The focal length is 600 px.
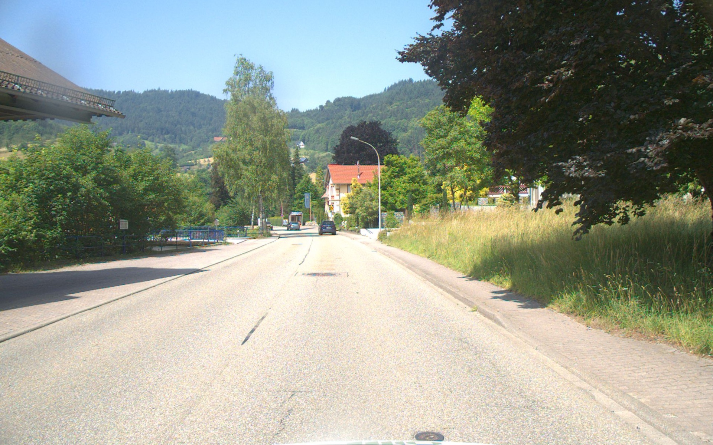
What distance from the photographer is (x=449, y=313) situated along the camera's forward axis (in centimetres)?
986

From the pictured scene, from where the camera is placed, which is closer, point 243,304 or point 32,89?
point 243,304

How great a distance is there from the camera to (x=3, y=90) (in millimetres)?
13054

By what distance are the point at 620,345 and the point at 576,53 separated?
332cm

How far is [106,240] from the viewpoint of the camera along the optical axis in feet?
101

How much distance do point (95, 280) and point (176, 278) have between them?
2.96 metres

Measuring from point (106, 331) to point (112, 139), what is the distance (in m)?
23.7

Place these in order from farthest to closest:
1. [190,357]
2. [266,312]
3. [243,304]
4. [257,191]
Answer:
[257,191], [243,304], [266,312], [190,357]

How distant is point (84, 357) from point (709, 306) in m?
7.54

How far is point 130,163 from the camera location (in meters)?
34.4

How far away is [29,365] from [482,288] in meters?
8.48

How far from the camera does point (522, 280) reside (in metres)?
11.8

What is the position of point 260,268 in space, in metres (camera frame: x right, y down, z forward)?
(-3.39, 1.58, 19.94)

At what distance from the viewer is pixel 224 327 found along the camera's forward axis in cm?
864

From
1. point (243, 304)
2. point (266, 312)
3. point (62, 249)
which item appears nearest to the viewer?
point (266, 312)

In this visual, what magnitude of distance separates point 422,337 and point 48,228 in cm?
2366

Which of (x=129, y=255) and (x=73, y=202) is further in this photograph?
(x=129, y=255)

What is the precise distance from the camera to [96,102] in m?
16.7

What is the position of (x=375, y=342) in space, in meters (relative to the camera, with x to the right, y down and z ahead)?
(0.17, 1.49, 7.58)

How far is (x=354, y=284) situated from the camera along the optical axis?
1452cm

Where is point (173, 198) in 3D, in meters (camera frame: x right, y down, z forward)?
(-11.37, -1.19, 36.21)

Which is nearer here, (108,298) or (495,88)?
(495,88)

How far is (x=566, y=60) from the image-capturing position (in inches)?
283
